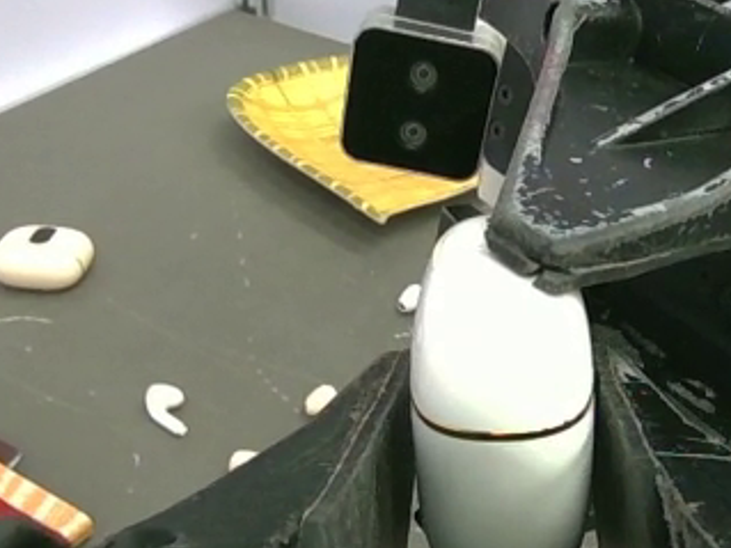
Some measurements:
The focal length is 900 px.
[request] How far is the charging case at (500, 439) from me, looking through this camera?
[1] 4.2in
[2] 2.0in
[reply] 1
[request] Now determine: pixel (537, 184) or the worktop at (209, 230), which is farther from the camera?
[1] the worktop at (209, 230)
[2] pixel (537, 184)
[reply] 1
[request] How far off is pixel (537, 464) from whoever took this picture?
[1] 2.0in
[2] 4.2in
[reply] 2
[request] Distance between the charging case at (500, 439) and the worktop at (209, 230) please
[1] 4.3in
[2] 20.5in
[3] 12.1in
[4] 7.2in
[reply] 2
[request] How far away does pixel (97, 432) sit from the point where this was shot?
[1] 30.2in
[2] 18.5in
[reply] 2
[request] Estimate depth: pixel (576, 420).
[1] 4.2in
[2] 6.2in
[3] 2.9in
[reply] 1
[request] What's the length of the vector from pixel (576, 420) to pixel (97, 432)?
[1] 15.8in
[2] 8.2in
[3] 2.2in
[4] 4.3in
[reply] 1
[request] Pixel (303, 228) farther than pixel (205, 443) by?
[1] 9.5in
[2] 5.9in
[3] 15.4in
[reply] 2
